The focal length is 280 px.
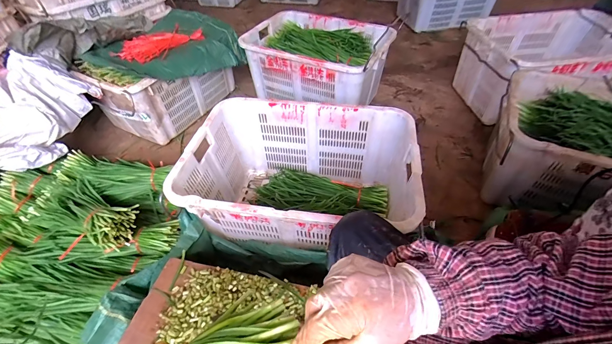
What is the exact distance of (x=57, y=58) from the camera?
3.664 ft

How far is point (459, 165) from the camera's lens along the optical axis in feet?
3.972

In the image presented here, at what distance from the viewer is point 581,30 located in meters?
1.466

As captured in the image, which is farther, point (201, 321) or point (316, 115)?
point (316, 115)

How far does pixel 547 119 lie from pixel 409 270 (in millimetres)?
1056

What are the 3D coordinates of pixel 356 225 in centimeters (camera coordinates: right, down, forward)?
(9.8, 10.3, 54.1)

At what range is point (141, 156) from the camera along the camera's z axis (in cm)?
133.0

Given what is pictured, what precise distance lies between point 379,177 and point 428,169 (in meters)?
0.240

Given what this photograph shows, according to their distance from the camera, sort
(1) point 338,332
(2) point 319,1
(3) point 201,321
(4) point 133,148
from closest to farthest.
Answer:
(1) point 338,332
(3) point 201,321
(4) point 133,148
(2) point 319,1

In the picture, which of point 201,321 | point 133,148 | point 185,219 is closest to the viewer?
point 201,321

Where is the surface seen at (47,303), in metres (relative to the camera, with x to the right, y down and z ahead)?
(-0.676, 0.344, 0.728)

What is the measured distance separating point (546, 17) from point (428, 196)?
115.4 cm

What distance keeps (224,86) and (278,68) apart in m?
0.425

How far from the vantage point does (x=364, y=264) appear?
0.294m

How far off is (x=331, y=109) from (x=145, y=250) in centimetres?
73.1

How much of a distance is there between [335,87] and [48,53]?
3.769 ft

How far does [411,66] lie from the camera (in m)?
1.745

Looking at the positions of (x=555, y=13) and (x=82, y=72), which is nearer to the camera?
(x=82, y=72)

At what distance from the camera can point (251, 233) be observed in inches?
32.12

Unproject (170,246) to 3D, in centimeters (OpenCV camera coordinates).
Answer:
(-40.6, 22.4, 83.4)

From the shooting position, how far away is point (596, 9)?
1.307m

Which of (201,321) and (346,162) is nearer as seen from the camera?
(201,321)

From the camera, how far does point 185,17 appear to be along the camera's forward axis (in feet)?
4.529
